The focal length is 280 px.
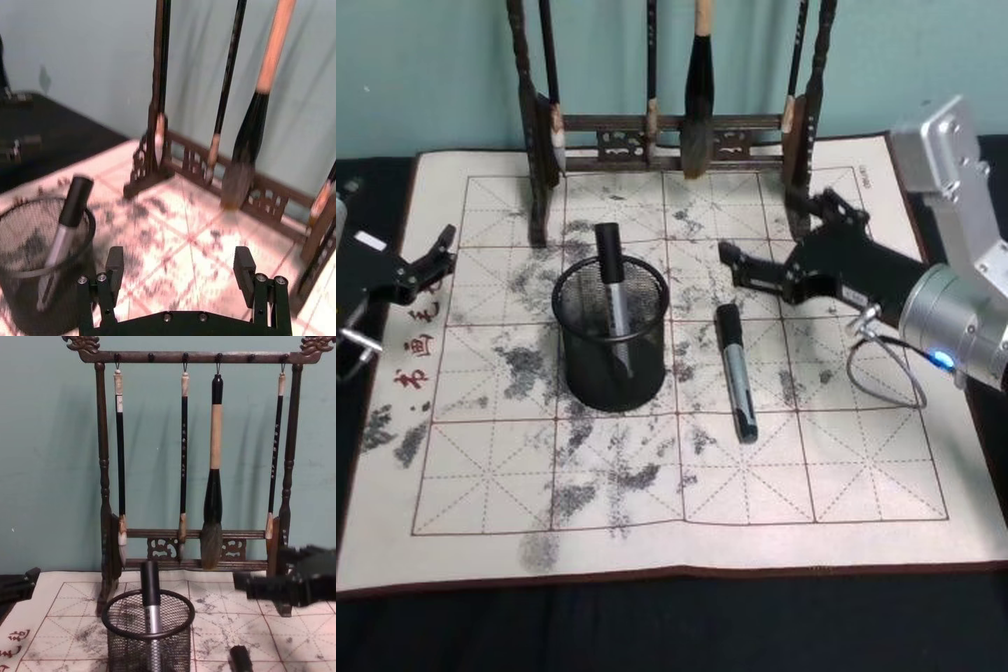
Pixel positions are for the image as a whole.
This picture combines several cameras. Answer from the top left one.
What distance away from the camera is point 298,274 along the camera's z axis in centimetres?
33.8

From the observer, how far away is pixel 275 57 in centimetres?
23.8

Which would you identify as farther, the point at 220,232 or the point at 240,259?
the point at 220,232

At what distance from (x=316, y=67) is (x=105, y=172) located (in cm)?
35.6

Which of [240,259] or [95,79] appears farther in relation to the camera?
[95,79]

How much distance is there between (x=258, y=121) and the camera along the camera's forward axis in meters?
0.263

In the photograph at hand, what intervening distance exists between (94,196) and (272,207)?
0.880 feet

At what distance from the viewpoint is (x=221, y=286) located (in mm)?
315

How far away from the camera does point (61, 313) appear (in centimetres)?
23.3

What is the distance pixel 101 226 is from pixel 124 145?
0.201 metres

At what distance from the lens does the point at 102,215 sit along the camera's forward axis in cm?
40.1

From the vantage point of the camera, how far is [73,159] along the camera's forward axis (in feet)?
1.730

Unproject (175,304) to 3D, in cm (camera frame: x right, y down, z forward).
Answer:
(0.8, 14.7, 29.2)

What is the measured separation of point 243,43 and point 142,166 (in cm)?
22.8

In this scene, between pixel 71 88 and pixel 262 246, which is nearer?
pixel 262 246

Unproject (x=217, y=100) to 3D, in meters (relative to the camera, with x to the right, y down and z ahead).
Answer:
(0.079, -0.108, 0.442)

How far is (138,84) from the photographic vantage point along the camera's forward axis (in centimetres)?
53.4

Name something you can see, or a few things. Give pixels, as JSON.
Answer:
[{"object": "black mesh cup", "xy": [28, 280]}]
